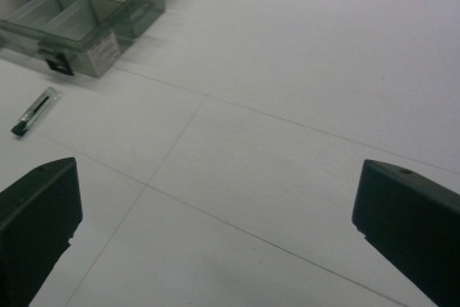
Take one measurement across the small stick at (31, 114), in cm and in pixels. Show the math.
Physical size ≈ 5.3 cm
Edge pixels: (13, 133), (55, 91)
Size in pixels = √((55 − 13)² + (133 − 91)²) = 59 px
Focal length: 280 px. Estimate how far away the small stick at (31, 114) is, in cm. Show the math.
Distance = focal length × physical size ÷ size in pixels = 280 × 5.3 ÷ 59 = 25.2 cm
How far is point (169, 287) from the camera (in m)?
0.16
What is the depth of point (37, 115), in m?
0.24
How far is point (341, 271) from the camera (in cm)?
15.4
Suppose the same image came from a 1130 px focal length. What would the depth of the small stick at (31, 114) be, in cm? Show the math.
Distance = focal length × physical size ÷ size in pixels = 1130 × 5.3 ÷ 59 = 101.5 cm
